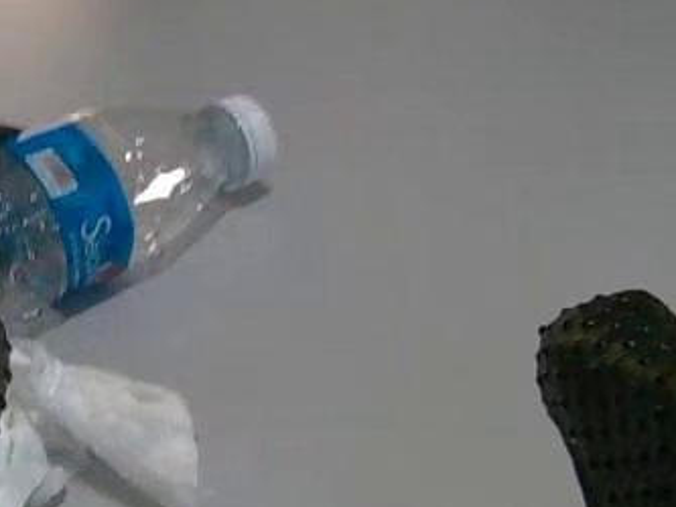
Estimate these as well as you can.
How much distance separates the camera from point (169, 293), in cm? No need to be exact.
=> approx. 23 cm
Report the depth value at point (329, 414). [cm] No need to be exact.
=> approx. 19 cm
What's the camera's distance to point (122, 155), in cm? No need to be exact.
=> approx. 23 cm
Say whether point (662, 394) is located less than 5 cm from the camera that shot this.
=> no
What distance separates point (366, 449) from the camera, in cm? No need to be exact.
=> approx. 18 cm
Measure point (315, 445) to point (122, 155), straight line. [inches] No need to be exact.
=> approx. 4 in
